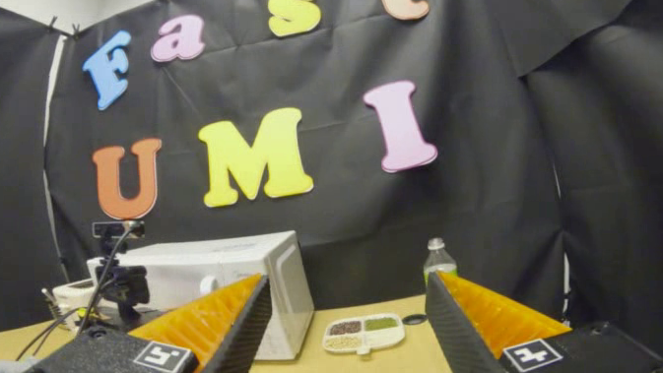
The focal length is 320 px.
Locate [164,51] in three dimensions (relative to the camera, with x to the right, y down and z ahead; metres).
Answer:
(-0.648, -0.561, 0.971)

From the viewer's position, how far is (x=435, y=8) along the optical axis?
88.0 cm

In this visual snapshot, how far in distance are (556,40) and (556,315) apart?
3.095ft

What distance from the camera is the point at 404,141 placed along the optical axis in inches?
33.73

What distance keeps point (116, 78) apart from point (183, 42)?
31.9 centimetres

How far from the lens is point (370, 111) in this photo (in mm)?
890

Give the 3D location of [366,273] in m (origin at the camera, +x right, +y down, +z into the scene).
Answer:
(0.096, 0.273, 0.837)

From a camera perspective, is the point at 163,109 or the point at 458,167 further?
the point at 163,109

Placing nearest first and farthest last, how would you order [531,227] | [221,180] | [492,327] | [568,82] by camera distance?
[492,327]
[568,82]
[531,227]
[221,180]

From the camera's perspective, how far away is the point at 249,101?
0.95 meters

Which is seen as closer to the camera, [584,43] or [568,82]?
[584,43]

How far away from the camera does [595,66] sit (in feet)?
1.60

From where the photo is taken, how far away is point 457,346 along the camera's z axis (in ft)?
0.34

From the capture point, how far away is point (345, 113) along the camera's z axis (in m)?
0.91

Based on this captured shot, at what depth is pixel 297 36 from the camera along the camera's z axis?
95.2 centimetres

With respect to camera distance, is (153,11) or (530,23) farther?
(153,11)

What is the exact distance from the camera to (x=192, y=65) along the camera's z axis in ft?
3.17

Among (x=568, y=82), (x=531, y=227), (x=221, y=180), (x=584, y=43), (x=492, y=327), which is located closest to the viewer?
(x=492, y=327)

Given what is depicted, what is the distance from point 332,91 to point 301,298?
672mm

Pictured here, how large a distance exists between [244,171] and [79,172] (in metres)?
0.66

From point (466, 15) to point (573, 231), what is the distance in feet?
2.88

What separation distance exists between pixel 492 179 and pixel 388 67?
496mm

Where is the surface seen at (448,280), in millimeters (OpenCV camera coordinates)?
(58, 55, 144)
